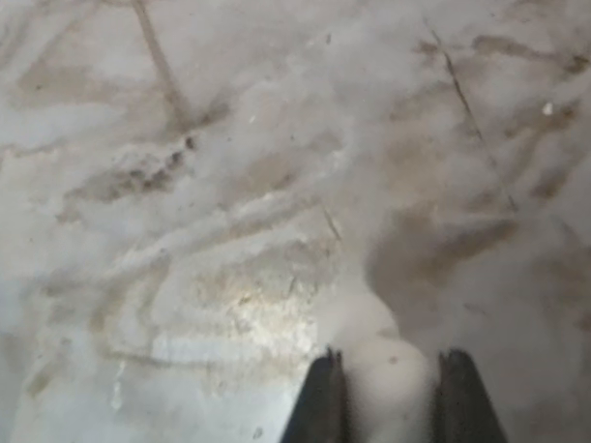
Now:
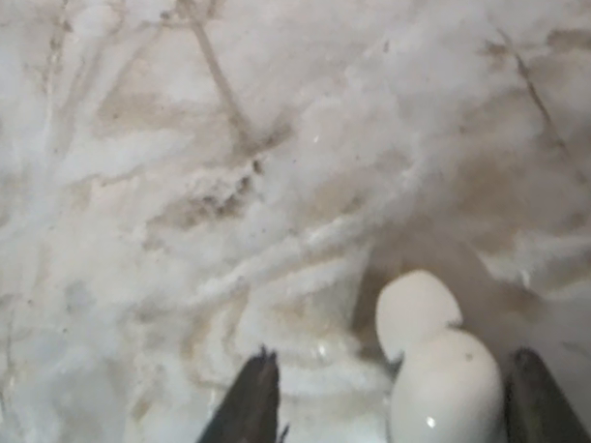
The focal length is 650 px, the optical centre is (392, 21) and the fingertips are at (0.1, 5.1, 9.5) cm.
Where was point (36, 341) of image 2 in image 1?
out of view
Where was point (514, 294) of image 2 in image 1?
[427, 263]
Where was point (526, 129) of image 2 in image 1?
[449, 118]
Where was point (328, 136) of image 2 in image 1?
[265, 117]
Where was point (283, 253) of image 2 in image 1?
[210, 226]
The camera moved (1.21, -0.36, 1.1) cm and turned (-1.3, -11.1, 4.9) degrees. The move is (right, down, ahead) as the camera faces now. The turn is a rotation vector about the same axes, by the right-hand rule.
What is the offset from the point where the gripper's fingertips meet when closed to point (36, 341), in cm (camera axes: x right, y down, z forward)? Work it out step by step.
Same point in image 1: out of view, so can't triangulate
Depth ≈ 14.1 cm
Right of the camera ≈ -7.7 cm
Down from the camera ≈ 6.5 cm
Offset = (right, down, depth) − fingertips = (-7.7, 6.5, 14.1) − (0.1, 5.1, 9.5) = (-7.8, 1.4, 4.6) cm
Would closing now pinch that exact spot? no
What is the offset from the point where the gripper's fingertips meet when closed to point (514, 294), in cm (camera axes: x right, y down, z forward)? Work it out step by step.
Same point in image 1: (427, 263)
Lens distortion: small
Corrected for the turn = (427, 263) rotated by (1.3, 11.1, -4.9) degrees = (576, 245)
Shift in x = 576 − 514 = 62 px
Pixels from centre = 576 − 392 = 184 px
Depth = (focal length × move right − pixels from centre × move ahead) ÷ shift = (650 × 1.21 − 184 × 1.1) ÷ 62 = (786.5 − 202.4) ÷ 62 = 584.1 ÷ 62 = 9.4 cm
Right of the camera ≈ 1.8 cm
Down from the camera ≈ 3.7 cm
Offset = (right, down, depth) − fingertips = (1.8, 3.7, 9.4) − (0.1, 5.1, 9.5) = (1.7, -1.4, -0.1) cm
Would closing now pinch that exact spot? maybe
